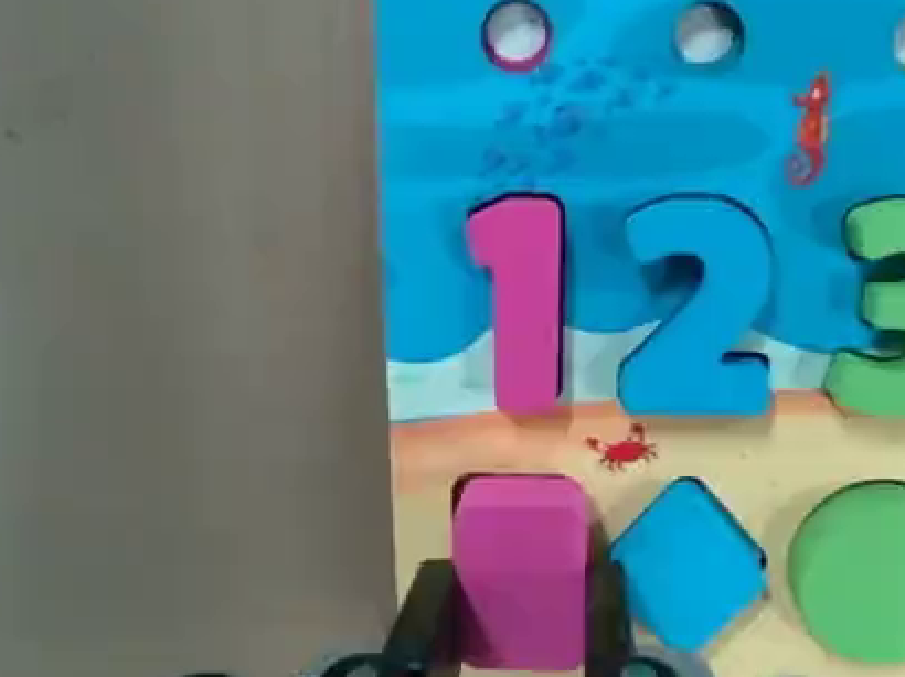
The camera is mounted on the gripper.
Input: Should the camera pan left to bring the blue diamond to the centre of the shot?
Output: no
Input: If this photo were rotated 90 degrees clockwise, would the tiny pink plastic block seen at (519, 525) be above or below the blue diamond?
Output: above
